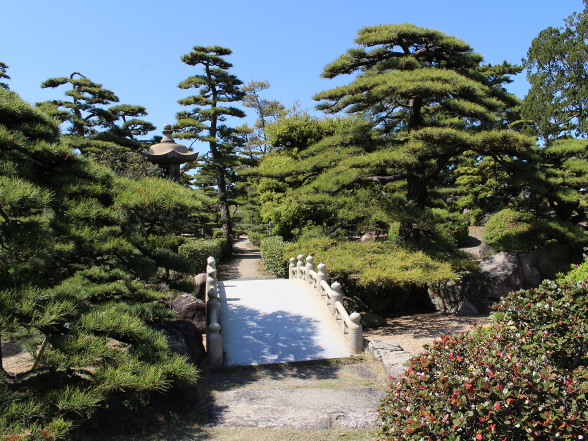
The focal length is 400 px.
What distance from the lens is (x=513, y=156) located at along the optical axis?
9.26 meters

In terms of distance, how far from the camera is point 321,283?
7.54 metres

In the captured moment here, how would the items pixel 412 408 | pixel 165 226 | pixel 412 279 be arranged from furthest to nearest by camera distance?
pixel 412 279 > pixel 165 226 > pixel 412 408

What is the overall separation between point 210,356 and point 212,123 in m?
13.4

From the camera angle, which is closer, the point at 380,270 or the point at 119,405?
the point at 119,405

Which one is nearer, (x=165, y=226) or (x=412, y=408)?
(x=412, y=408)

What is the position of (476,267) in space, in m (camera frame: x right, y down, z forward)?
(3.84, 0.98, 8.27)

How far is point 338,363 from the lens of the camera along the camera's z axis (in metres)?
5.57

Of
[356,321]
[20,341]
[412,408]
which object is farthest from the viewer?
[356,321]

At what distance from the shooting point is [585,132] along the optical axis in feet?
45.5

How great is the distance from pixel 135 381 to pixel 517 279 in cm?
914

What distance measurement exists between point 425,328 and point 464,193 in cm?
1352

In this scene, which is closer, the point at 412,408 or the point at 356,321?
the point at 412,408

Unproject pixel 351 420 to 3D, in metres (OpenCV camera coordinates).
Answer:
(0.56, 1.96, 3.88)

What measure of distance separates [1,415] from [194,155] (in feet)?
23.4

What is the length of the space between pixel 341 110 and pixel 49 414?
782 centimetres

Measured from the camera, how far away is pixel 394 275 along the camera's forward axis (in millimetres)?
7069

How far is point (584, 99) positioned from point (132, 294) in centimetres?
1632

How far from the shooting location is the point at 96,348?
9.42 feet

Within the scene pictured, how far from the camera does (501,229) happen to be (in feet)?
37.1

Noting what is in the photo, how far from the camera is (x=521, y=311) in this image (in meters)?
2.79

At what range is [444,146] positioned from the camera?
782cm

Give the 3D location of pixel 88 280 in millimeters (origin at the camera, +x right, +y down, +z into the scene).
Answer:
(-2092, 609, 4110)
